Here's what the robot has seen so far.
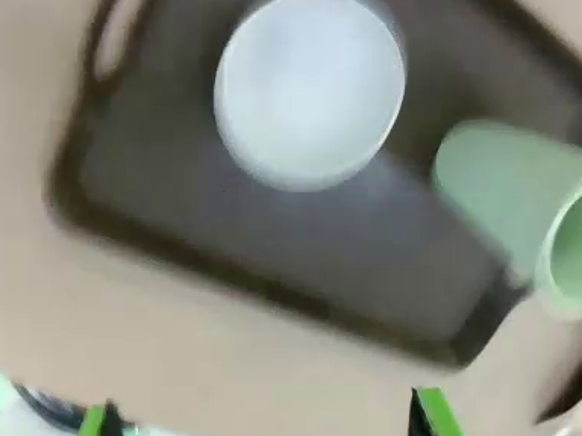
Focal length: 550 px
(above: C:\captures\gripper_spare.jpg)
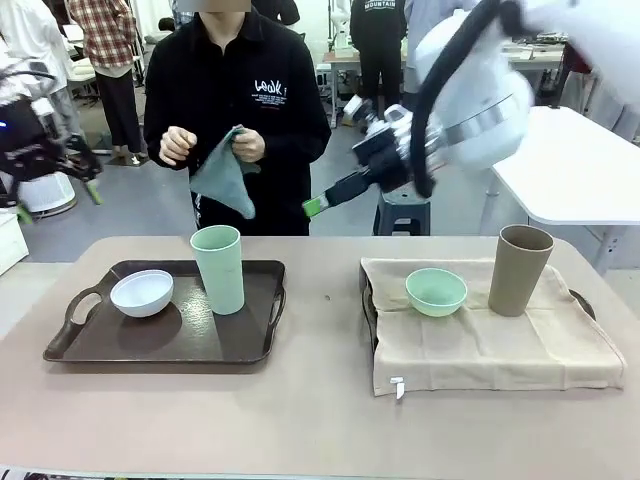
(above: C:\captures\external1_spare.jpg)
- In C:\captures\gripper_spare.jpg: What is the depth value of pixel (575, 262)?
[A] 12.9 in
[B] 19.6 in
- [A]
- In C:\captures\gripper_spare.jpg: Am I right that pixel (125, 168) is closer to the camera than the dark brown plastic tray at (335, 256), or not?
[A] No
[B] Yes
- [B]
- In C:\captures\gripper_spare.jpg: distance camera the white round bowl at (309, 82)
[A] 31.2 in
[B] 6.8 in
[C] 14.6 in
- [C]
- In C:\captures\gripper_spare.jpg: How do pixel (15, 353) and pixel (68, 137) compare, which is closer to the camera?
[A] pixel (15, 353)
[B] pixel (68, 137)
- [B]
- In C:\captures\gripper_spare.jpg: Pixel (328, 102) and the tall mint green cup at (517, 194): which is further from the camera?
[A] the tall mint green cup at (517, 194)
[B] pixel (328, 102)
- [B]
